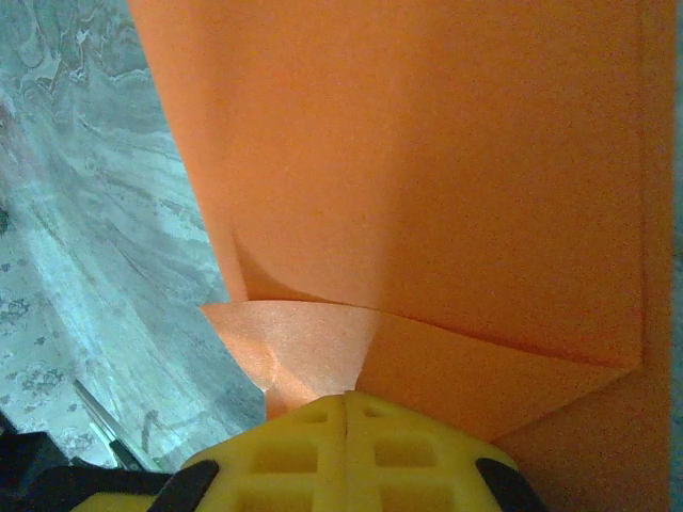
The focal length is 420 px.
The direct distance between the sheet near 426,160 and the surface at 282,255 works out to 4.3 centimetres.
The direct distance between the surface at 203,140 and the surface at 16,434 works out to 11.1 centimetres.
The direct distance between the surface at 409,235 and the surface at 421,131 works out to 1.6 centimetres.
